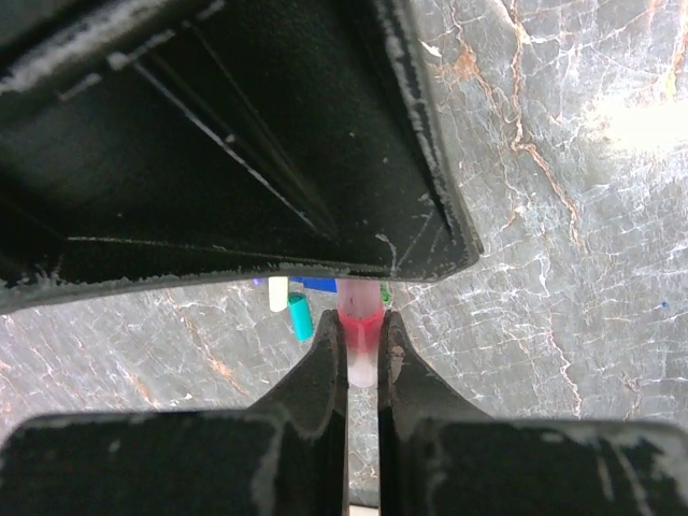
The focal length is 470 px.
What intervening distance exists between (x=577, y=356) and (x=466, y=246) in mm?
214

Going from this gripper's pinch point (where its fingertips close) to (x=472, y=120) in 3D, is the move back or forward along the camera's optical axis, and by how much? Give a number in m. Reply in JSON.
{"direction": "forward", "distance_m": 0.076}

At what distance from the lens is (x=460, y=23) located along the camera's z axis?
0.206m

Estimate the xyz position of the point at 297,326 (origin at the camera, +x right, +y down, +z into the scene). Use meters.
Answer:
(-0.031, 0.046, 0.316)

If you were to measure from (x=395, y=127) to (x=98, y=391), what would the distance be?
466mm

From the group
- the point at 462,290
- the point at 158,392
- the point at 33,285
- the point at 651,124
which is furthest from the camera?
the point at 158,392

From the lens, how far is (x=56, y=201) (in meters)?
0.067

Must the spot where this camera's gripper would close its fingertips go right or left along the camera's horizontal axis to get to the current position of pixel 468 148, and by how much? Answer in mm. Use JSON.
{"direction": "right", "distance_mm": 56}

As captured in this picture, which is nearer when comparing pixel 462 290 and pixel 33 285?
pixel 33 285

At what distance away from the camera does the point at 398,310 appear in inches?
11.54

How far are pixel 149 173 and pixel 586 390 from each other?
29.0 cm

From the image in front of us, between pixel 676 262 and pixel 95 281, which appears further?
pixel 676 262

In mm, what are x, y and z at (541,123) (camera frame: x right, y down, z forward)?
(94, -64, 215)

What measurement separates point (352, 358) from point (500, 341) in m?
0.205

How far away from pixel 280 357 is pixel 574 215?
223 millimetres

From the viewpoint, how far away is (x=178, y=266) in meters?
0.079

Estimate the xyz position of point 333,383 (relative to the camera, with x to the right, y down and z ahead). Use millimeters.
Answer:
(-2, 24, 87)

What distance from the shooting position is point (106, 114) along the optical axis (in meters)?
0.060

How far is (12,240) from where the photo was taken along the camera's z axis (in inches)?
2.53

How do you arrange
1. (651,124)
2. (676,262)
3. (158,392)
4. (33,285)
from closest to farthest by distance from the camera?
(33,285) < (651,124) < (676,262) < (158,392)

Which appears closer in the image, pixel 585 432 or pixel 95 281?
pixel 585 432

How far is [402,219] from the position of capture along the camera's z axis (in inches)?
3.46

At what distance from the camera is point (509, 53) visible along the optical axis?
206mm

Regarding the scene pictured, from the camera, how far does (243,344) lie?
353mm

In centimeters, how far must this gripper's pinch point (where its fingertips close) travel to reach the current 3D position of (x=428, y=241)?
6.0

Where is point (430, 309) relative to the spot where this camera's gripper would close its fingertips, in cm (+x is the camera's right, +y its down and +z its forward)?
(4.6, 1.3, 13.6)
